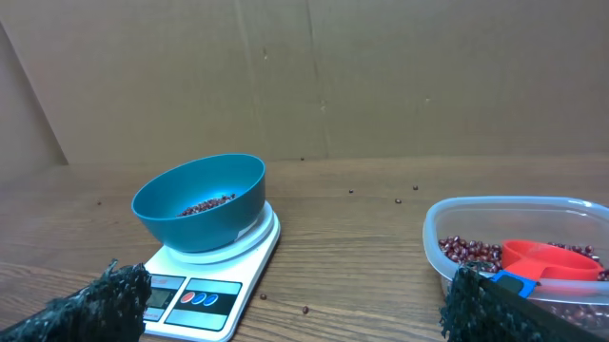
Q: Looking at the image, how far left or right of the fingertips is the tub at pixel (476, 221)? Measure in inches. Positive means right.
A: 7.0
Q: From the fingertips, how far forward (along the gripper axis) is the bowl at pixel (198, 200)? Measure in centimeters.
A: 33.0
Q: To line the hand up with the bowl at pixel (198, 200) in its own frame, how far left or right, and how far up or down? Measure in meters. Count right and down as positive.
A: (-0.158, 0.165)
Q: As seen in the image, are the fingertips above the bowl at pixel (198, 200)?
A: no
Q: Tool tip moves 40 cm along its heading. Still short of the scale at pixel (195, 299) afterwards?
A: no
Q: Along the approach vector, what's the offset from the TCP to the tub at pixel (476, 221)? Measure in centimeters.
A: 19.6
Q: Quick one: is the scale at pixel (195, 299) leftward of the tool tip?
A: yes
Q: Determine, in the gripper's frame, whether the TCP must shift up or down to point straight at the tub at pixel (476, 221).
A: down
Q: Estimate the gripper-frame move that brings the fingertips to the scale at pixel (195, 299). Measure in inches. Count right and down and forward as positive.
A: (-4.5, 7.5, 6.5)
